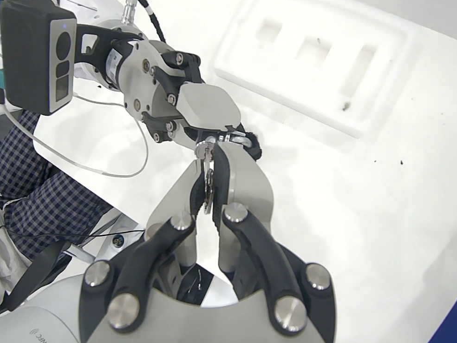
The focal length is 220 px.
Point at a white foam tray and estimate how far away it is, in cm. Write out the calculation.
Location: (322, 54)
Opposite edges: (235, 15), (394, 85)
Span in pixels = sqrt((394 - 235)**2 + (85 - 15)**2) = 174 px
Actual span ~ 31.4 cm
Distance from the camera = focal length * actual span / span in pixels = 220 * 31.4 / 174 = 39.7 cm
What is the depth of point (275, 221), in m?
0.431
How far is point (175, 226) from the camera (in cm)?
8.1
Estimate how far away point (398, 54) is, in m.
0.353
